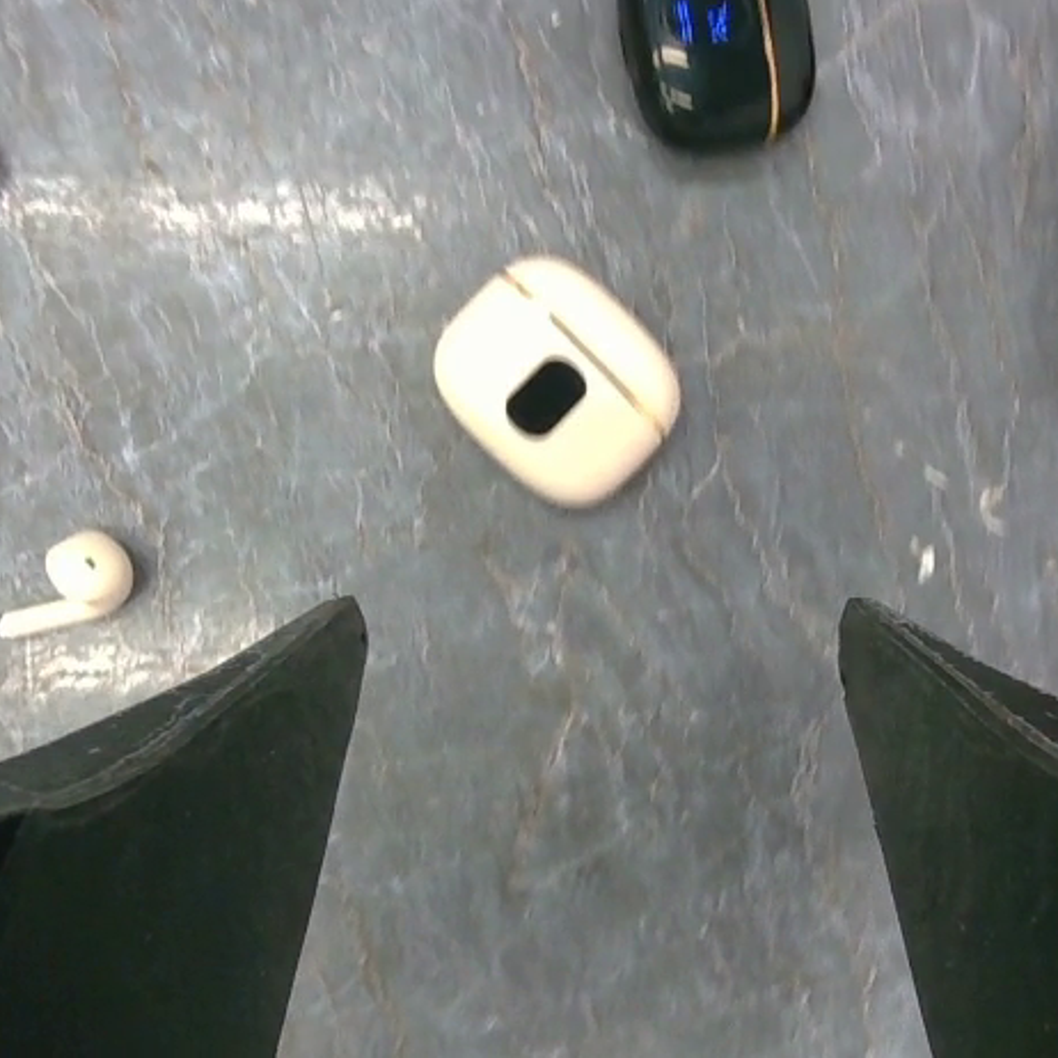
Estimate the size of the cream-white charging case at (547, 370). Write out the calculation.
Real span ≈ 5.3 cm
Edge pixels: (474, 297), (642, 466)
Apparent span = √((642 - 474)² + (466 - 297)²) = 238 px
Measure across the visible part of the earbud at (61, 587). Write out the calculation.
Real span ≈ 1.7 cm
Edge pixels: (49, 550), (73, 624)
Apparent span = √((73 - 49)² + (624 - 550)²) = 78 px
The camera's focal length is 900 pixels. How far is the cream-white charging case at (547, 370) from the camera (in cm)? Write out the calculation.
Distance from the camera = focal length · real span / apparent span = 900 · 5.3 / 238 = 20.0 cm
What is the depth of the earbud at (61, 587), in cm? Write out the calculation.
Distance from the camera = focal length · real span / apparent span = 900 · 1.7 / 78 = 19.6 cm
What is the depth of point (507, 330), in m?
0.194
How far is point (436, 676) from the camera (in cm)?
21.6
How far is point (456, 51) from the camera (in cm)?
21.2
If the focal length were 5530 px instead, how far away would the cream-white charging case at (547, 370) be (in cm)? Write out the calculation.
Distance from the camera = focal length · real span / apparent span = 5530 · 5.3 / 238 = 123.1 cm
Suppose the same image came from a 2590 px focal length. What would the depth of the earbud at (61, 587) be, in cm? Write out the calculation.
Distance from the camera = focal length · real span / apparent span = 2590 · 1.7 / 78 = 56.4 cm
